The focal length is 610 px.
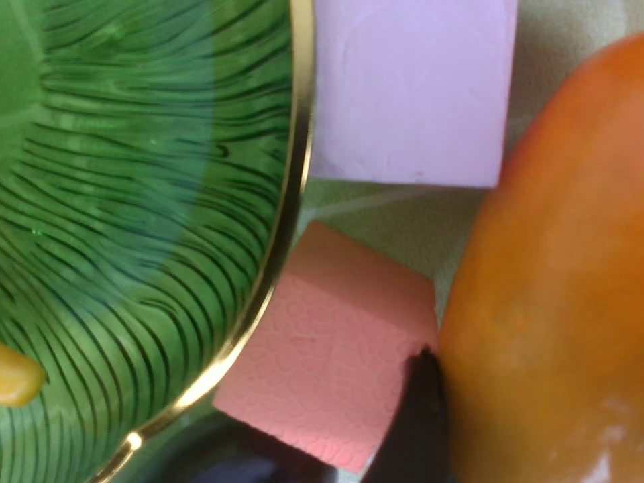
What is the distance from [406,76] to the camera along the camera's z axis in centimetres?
10.8

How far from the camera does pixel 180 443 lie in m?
0.15

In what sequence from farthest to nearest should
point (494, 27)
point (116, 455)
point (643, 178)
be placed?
1. point (116, 455)
2. point (494, 27)
3. point (643, 178)

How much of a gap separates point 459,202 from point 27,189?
0.11m

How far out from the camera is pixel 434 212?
0.14m

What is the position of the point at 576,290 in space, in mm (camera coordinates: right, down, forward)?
(37, 7, 86)

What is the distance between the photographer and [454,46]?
0.346 feet

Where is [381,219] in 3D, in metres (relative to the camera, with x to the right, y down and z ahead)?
(0.014, -0.005, 0.142)

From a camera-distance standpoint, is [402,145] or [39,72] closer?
[402,145]

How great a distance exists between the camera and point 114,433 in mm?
151

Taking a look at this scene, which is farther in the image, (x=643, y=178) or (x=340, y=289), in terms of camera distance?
(x=340, y=289)

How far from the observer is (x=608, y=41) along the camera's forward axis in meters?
0.13

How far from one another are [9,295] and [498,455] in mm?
138

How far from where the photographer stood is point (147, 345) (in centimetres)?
15.2

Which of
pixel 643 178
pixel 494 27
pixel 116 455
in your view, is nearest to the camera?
pixel 643 178

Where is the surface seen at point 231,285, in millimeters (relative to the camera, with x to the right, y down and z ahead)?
(-20, 10, 140)

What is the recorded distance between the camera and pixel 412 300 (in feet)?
0.42

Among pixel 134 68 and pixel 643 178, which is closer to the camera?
pixel 643 178

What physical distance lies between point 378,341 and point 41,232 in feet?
0.32

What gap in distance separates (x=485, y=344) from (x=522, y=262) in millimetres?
14

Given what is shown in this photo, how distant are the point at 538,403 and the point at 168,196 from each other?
10.2cm

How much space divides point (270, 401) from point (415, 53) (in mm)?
77

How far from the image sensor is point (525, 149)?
0.10 meters
